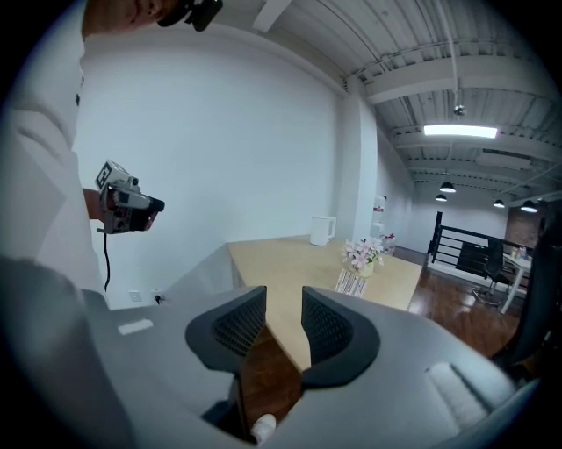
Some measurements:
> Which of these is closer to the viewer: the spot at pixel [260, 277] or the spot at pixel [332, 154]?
The spot at pixel [260, 277].
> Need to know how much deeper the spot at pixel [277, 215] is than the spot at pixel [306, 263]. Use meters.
0.432m.
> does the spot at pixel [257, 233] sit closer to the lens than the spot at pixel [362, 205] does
Yes.
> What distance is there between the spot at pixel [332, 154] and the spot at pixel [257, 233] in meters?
1.216m.
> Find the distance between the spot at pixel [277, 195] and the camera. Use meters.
1.129m.
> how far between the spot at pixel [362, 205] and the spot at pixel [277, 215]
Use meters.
1.058m.
